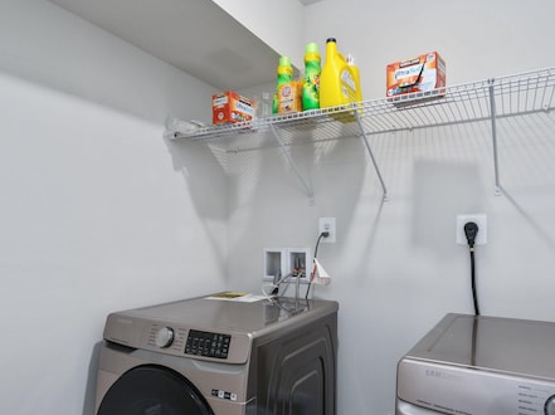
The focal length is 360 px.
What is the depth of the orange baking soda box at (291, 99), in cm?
148.7
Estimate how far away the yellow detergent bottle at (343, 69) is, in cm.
140.7
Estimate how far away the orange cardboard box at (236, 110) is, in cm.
162.7
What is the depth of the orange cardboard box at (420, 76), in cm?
122.9
